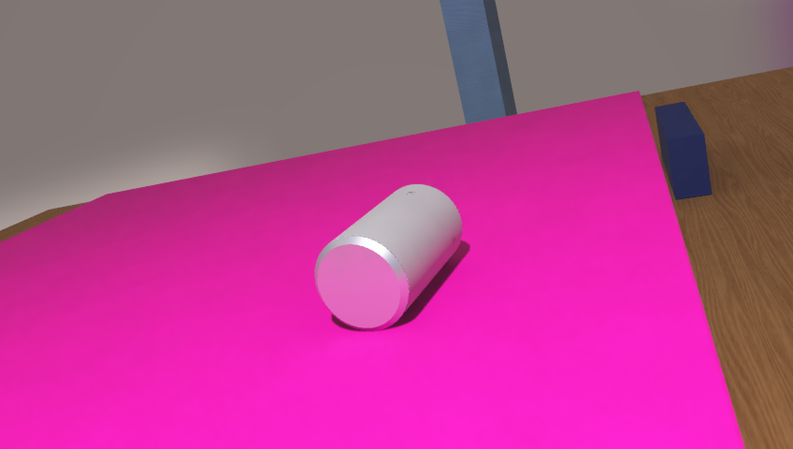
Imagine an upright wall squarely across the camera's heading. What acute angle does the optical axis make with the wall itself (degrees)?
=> 75 deg
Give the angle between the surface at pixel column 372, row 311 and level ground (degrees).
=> 90 deg
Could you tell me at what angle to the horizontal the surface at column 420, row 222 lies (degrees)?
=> 52 deg
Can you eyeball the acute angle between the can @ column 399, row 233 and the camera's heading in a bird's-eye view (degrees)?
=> 26 deg
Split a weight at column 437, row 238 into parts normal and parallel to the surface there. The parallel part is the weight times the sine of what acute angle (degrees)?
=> 81 deg
